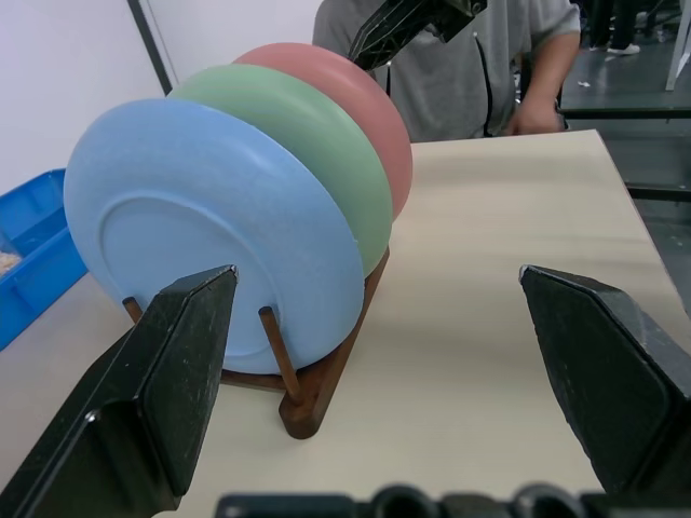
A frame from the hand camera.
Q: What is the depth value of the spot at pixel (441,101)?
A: 0.917 m
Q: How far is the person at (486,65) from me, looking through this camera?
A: 0.879 m
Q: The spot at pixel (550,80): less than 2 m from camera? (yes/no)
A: yes
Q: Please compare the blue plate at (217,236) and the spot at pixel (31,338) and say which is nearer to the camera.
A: the blue plate at (217,236)
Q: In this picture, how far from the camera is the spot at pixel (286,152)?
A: 0.197 m
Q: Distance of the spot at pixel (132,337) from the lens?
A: 0.067 m
